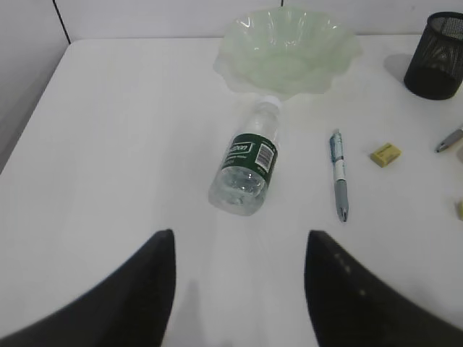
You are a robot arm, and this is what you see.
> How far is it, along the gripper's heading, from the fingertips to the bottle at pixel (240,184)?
0.243 metres
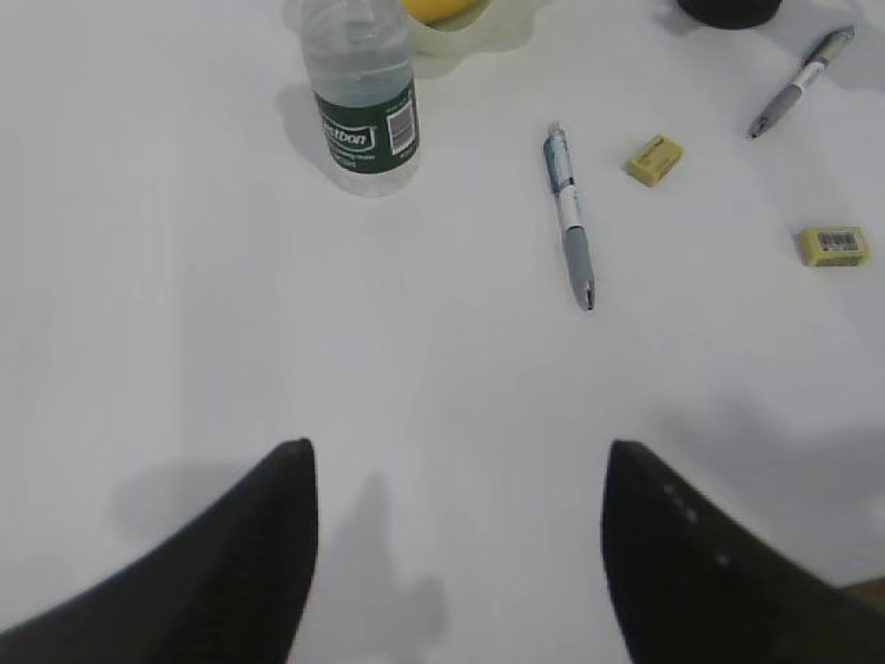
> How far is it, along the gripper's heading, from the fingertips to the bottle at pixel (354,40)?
0.271 metres
